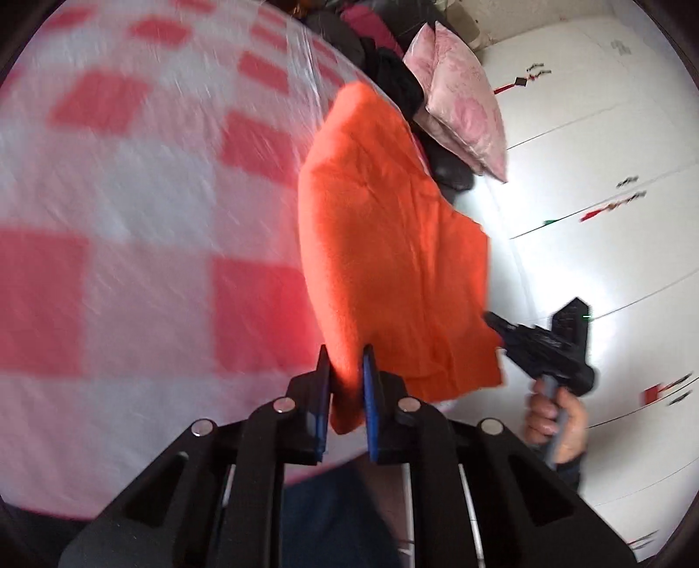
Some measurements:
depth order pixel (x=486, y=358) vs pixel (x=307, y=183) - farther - Pixel (x=486, y=358)
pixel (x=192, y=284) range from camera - 105 mm
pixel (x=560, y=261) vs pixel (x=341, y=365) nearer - Pixel (x=341, y=365)
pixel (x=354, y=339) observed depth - 130 mm
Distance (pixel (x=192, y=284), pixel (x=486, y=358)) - 300 mm
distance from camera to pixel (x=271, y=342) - 128 mm
